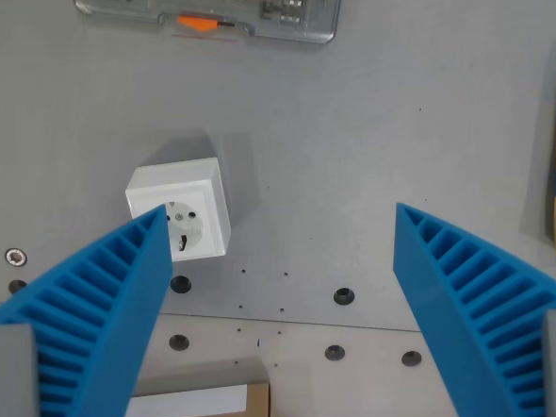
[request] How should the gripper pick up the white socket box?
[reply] Grip it by two opposite sides.
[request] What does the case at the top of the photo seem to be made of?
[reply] It seems to be made of clear plastic.
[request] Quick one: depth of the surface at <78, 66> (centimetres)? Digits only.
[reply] 40.6
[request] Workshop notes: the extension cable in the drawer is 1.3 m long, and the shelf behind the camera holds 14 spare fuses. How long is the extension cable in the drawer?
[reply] 1.3 m
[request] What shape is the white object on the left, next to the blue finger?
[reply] It is a boxy, roughly cube-like block.
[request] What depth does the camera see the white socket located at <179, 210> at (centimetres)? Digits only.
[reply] 41.6
